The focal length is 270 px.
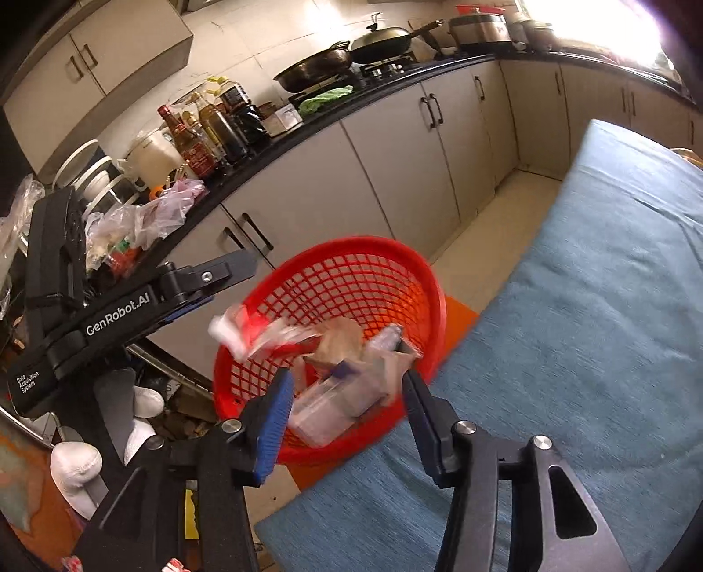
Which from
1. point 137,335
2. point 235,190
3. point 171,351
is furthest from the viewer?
point 171,351

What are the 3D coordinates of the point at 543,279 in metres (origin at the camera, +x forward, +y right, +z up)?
(0.145, 0.132, 0.017)

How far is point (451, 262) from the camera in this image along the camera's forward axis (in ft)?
3.657

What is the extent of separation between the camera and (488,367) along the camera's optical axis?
13.2 centimetres

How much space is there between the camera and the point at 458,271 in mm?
1071

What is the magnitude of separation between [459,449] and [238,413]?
0.182 meters

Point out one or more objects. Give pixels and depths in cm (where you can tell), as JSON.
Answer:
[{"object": "blue-covered table", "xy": [593, 308]}, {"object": "red-and-white wrapper", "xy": [245, 330]}, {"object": "red mesh basket", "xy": [351, 273]}, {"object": "white packet", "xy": [334, 395], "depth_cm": 19.7}]

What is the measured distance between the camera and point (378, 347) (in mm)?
243

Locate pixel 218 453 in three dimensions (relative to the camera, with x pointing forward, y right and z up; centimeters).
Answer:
(6.4, -3.8, -4.4)

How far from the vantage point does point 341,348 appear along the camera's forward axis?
0.770 feet

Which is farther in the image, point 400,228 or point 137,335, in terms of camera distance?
point 400,228

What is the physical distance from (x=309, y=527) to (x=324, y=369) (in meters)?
0.140

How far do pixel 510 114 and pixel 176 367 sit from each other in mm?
1929

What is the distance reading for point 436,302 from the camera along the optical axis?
0.170m

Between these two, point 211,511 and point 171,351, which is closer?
point 211,511

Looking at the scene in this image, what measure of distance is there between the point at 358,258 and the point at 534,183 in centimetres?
154.1

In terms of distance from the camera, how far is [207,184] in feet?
1.959

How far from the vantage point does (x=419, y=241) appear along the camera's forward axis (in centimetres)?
102.7
